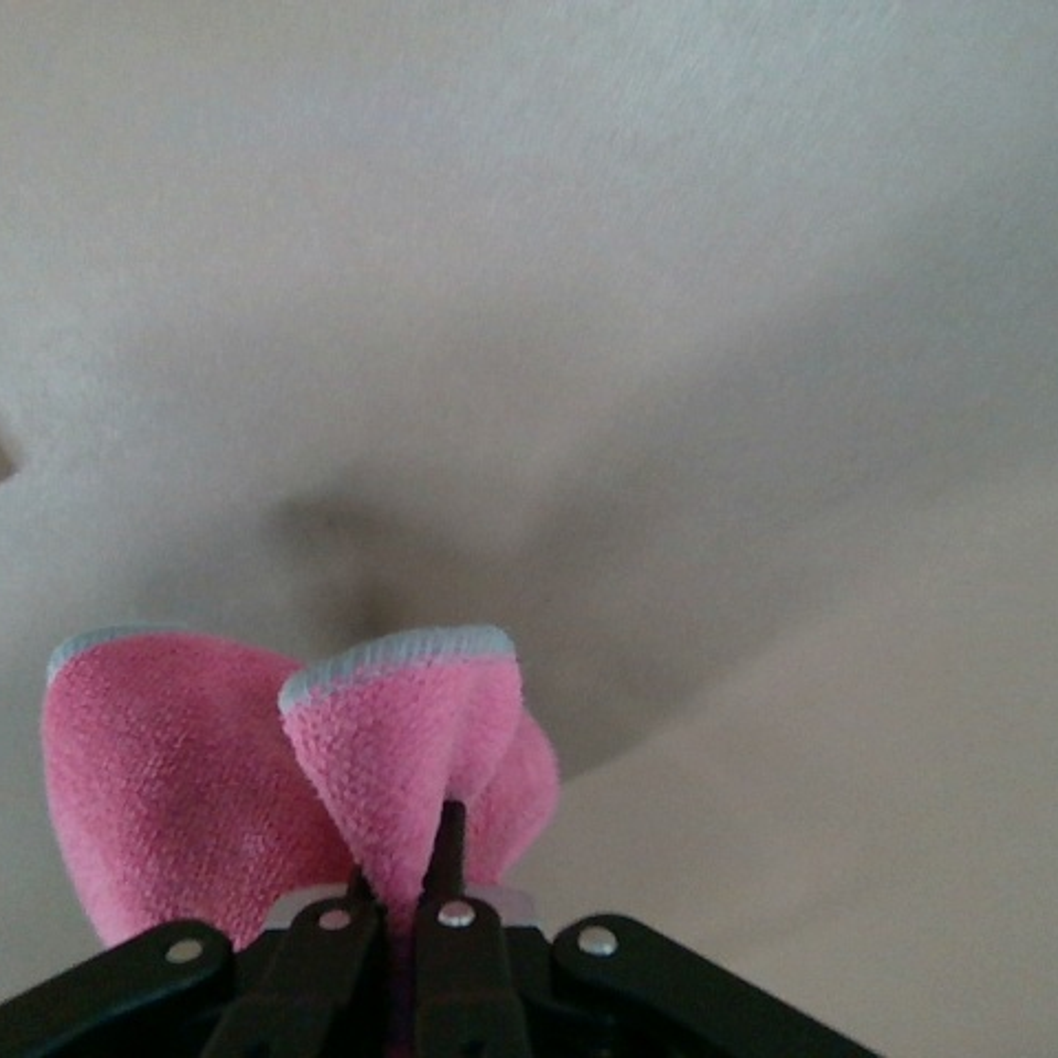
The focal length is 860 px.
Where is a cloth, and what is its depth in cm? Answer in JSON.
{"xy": [228, 776], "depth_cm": 15.9}
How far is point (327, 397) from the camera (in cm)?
22.2
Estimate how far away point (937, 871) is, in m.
0.271
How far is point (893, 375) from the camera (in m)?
0.218
